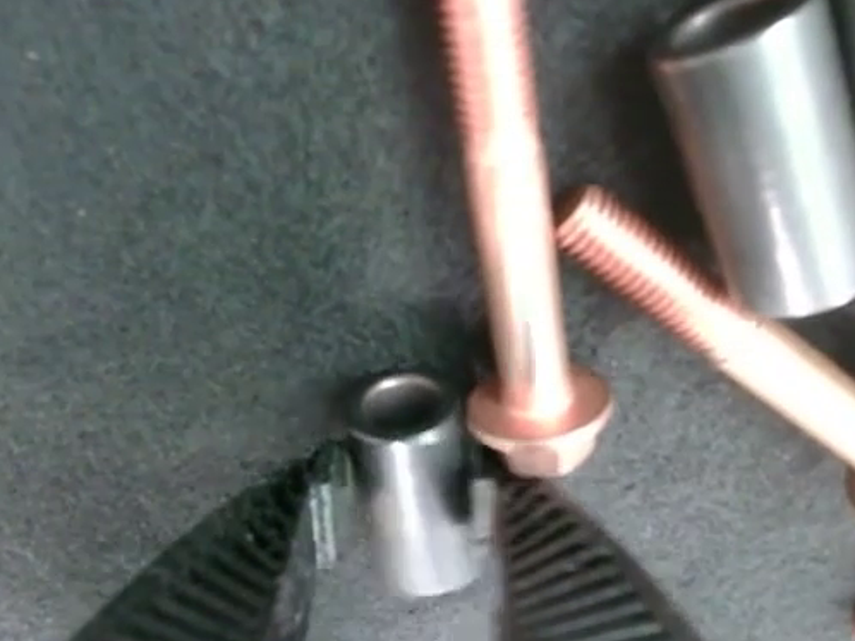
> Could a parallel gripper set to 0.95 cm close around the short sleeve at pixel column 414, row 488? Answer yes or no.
No
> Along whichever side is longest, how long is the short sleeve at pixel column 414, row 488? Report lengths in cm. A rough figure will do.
Approximately 4 cm
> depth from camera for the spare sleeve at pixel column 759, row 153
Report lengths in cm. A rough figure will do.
Approximately 8 cm
